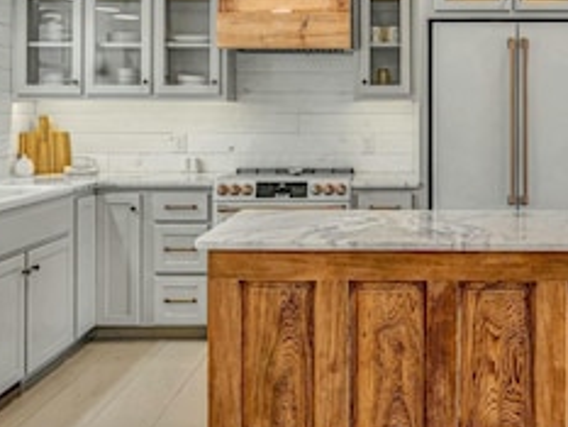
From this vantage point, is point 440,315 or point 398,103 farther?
point 398,103

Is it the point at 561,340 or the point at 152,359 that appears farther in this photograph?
the point at 152,359

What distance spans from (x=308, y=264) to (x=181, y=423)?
120cm

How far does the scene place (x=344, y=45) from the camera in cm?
488

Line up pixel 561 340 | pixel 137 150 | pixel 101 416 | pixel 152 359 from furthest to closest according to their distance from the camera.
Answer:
pixel 137 150 > pixel 152 359 > pixel 101 416 > pixel 561 340

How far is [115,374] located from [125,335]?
2.19ft

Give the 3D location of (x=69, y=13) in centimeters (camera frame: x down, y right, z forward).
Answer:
(-117, -124, 513)

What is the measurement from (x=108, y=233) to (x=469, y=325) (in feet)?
8.62

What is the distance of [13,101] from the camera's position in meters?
5.23

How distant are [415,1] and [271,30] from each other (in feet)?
2.85

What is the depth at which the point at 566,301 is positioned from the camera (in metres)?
2.75

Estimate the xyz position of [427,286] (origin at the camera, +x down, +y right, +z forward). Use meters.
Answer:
(0.23, 0.46, 2.79)

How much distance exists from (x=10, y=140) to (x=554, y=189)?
312cm

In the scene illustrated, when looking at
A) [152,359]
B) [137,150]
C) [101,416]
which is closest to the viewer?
[101,416]

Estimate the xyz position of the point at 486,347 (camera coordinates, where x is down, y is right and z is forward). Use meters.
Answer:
(0.42, 0.64, 2.80)

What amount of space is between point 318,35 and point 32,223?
1.83 m

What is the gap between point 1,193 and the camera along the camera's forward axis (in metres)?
4.10

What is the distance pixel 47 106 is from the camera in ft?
18.1

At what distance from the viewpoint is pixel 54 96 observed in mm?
5164

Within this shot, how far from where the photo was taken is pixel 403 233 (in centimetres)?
290

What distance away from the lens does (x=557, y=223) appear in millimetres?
3090

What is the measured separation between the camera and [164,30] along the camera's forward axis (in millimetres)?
5096
